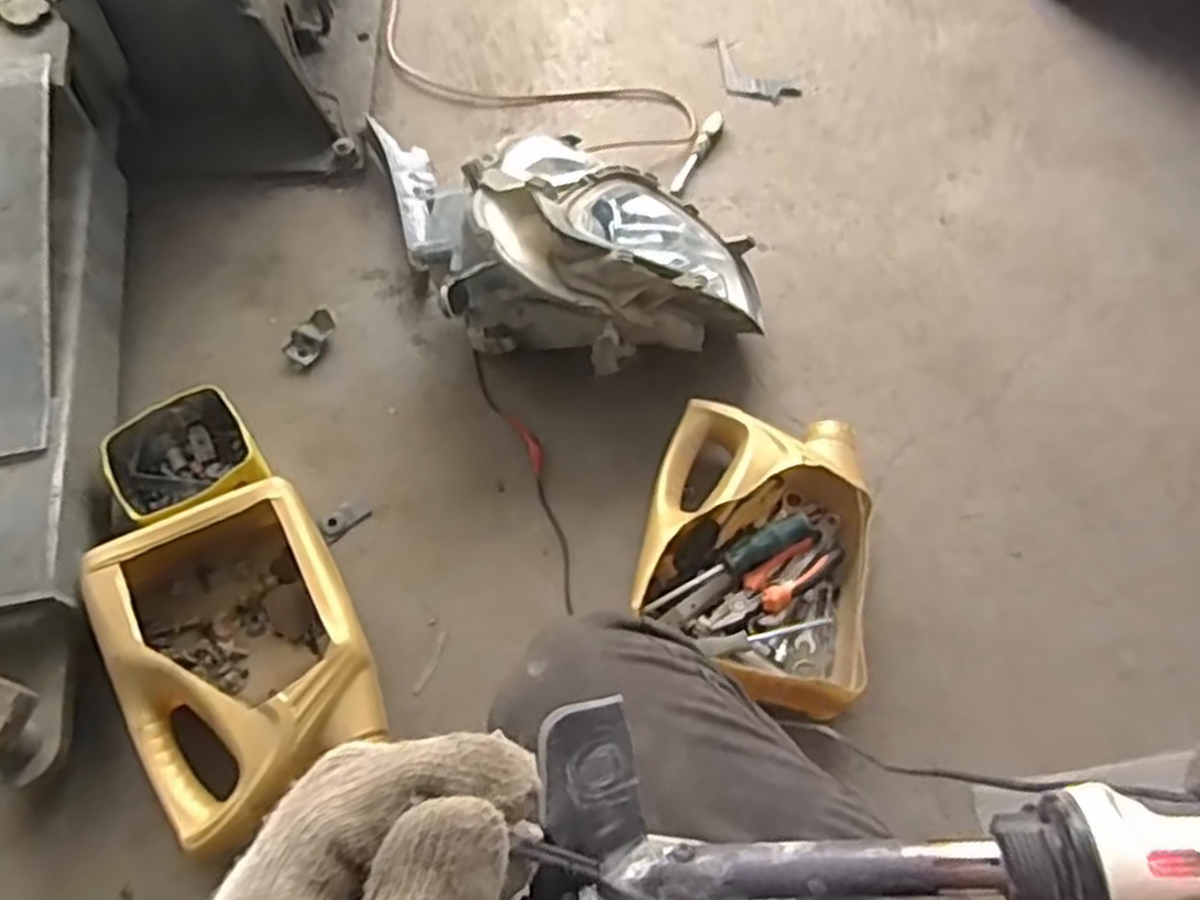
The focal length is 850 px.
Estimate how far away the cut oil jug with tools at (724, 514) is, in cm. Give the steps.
Endpoints: (753, 416), (753, 699)
True size ≈ 27.6 cm
Apparent size = 699 − 416 = 283 px
Depth = focal length × true size / apparent size = 850 × 27.6 / 283 = 82.9 cm
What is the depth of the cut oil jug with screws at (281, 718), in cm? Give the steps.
Endpoints: (123, 534), (248, 841)
True size ≈ 30.4 cm
Apparent size = √((248 − 123)² + (841 − 534)²) = 331 px
Depth = focal length × true size / apparent size = 850 × 30.4 / 331 = 78.1 cm
